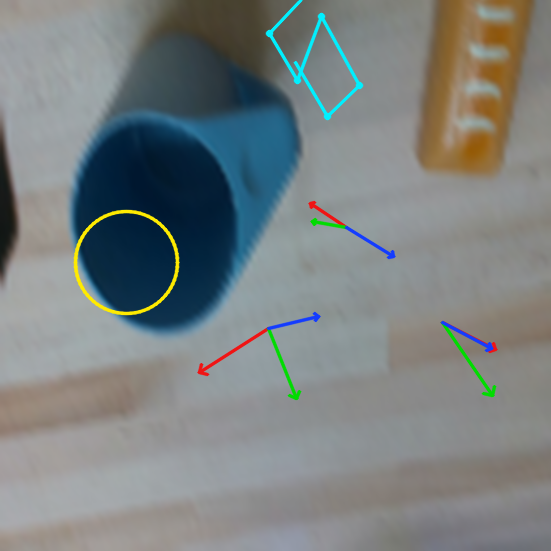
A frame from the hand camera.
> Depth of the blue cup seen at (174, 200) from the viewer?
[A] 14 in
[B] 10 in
A
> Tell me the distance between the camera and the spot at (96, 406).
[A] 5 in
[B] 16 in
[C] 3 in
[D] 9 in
B
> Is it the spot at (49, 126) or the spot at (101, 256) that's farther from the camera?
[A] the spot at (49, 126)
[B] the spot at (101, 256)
A
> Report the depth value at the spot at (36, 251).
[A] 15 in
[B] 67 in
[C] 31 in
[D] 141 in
A
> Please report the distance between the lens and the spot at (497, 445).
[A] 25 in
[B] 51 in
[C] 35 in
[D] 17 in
D
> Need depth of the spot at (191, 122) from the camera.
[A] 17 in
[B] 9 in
B
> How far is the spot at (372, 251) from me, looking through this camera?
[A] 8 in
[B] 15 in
B
